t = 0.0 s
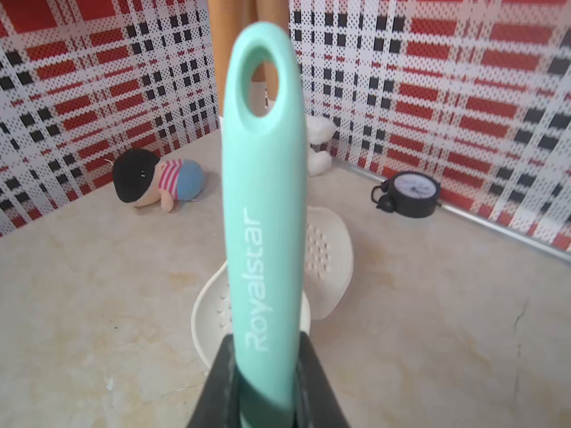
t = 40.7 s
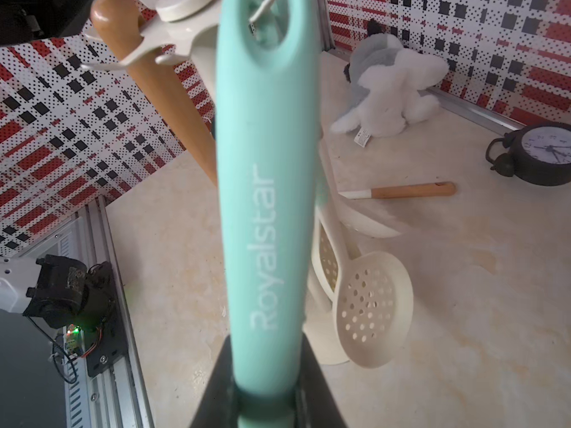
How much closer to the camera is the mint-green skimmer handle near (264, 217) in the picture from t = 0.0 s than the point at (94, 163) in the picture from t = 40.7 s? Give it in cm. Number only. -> 58.9
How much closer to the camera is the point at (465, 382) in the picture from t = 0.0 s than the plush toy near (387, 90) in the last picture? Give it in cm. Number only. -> 13.8
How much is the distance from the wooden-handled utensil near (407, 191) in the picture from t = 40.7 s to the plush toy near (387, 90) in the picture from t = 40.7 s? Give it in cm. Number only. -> 16.4
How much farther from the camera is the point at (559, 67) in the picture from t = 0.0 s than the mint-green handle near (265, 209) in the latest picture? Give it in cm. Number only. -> 34.3
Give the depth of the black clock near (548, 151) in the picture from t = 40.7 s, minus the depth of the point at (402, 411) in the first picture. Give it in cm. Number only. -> 11.0
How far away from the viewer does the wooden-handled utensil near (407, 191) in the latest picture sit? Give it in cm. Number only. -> 49.4
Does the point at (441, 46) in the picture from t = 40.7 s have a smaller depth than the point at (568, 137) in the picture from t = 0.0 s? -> No
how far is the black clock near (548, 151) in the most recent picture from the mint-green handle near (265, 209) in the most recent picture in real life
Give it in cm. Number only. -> 55.3
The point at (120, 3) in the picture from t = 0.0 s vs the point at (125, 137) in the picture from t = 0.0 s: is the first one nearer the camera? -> Yes
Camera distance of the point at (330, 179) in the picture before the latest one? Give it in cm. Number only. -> 63.5
